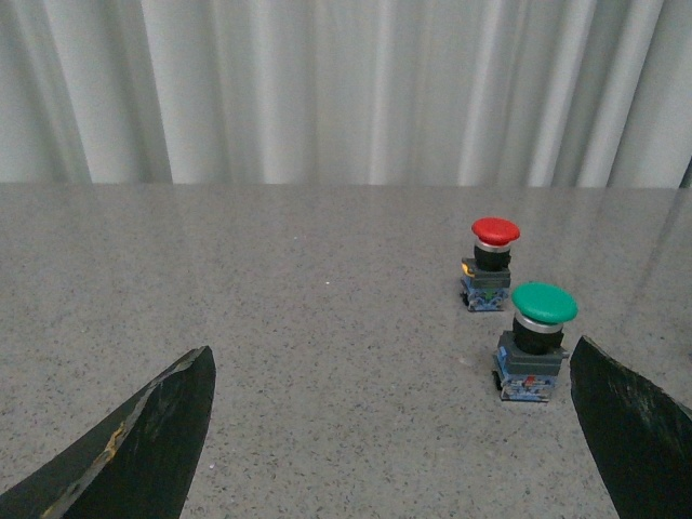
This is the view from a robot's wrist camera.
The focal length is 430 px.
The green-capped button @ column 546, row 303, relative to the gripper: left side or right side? Right!
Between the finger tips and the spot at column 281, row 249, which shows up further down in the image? The finger tips are further down in the image.
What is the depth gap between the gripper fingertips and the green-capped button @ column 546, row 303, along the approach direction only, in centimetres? I'd say 13.7 cm.
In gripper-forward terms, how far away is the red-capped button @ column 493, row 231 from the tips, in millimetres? I'd say 234 mm.
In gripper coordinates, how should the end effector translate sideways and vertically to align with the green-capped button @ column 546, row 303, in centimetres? You'd move 11.3 cm right and 8.1 cm down.
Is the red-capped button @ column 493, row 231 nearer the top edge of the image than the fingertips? Yes.
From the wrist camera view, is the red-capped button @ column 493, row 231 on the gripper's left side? No.
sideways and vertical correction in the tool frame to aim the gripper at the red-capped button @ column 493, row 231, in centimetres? It's 11.0 cm right and 7.9 cm down.
